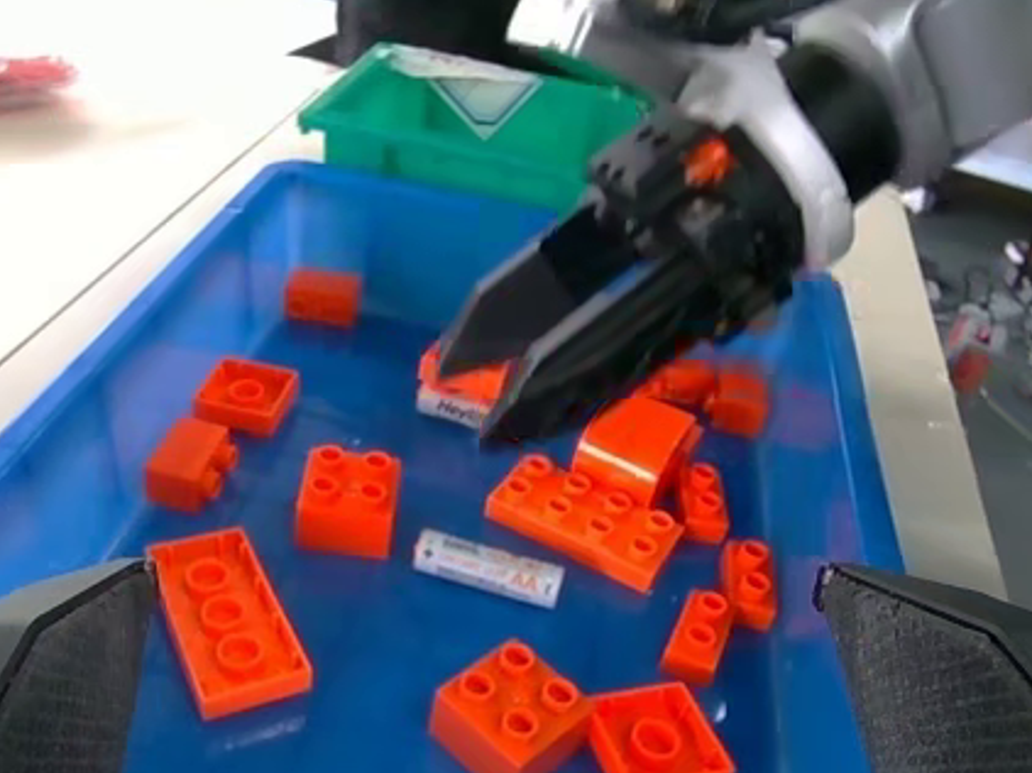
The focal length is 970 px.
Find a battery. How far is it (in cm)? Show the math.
Position in the image: (490, 571)
Endpoints: (414, 547), (557, 588)
Apparent span = sqrt((557 - 414)^2 + (588 - 547)^2) = 149 px
Real span ≈ 4.4 cm
Depth = focal length * real span / apparent span = 970 * 4.4 / 149 = 28.6 cm
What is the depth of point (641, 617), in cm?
28.8
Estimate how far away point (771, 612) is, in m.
0.281
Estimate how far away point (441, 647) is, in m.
0.272
